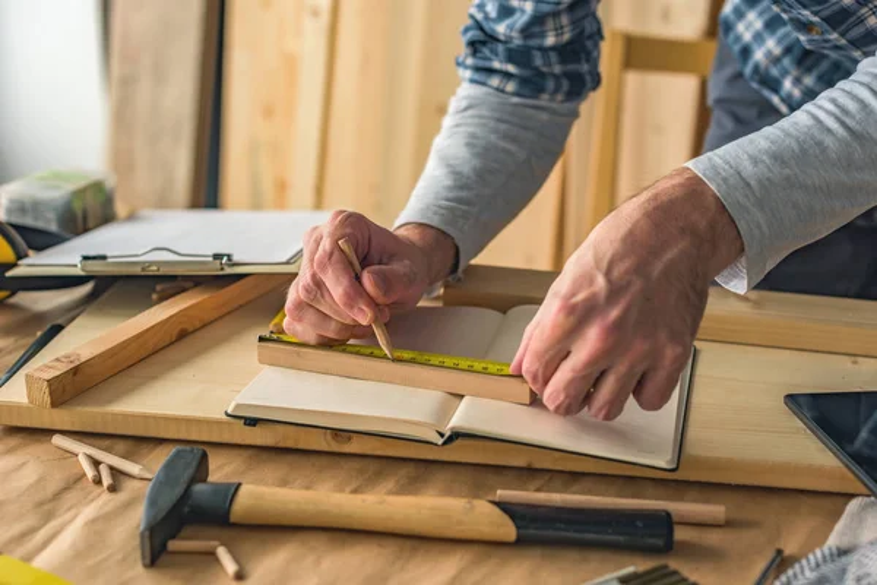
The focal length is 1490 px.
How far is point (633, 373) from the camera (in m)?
0.888
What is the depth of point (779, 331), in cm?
108.9
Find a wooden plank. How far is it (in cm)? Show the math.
Location: (393, 373)
Edges: (259, 350), (531, 394)
Apparent span = √((531 − 259)² + (394 − 350)²) = 276 px
Physical span ≈ 17.8 cm
Depth = focal length × physical span ÷ apparent span = 1490 × 17.8 ÷ 276 = 96.1 cm
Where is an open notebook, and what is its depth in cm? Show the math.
Location: (455, 408)
Edges: (257, 378), (683, 421)
Apparent span = √((683 − 257)² + (421 − 378)²) = 428 px
Physical span ≈ 26.5 cm
Depth = focal length × physical span ÷ apparent span = 1490 × 26.5 ÷ 428 = 92.3 cm
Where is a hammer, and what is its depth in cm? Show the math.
Location: (377, 514)
Edges: (149, 500), (671, 531)
Apparent span = √((671 − 149)² + (531 − 500)²) = 523 px
Physical span ≈ 29.4 cm
Depth = focal length × physical span ÷ apparent span = 1490 × 29.4 ÷ 523 = 83.8 cm
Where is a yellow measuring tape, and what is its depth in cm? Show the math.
Location: (396, 353)
Edges: (262, 335), (510, 373)
Apparent span = √((510 − 262)² + (373 − 335)²) = 251 px
Physical span ≈ 16.2 cm
Depth = focal length × physical span ÷ apparent span = 1490 × 16.2 ÷ 251 = 96.2 cm
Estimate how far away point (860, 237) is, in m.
1.279
